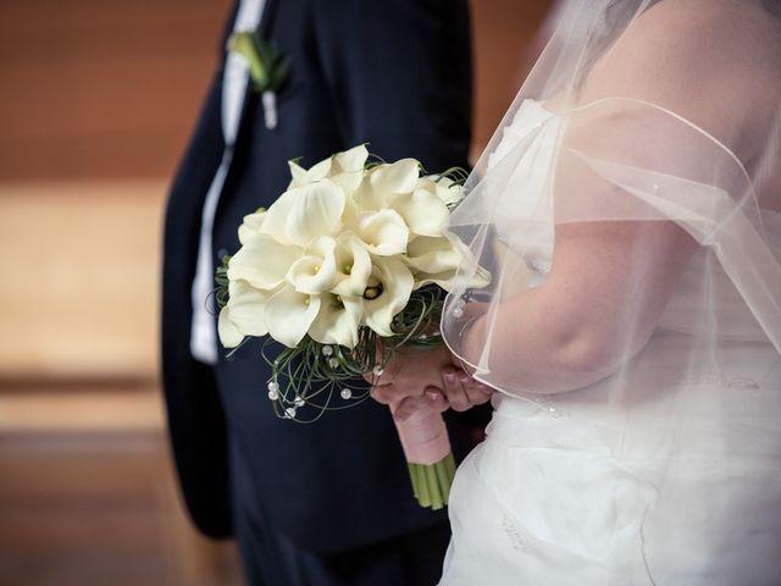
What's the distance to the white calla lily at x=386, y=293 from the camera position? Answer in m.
Close to 1.23 meters.
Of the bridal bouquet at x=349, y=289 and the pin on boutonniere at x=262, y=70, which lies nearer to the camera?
The bridal bouquet is closest.
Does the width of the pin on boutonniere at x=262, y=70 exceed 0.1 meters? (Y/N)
N
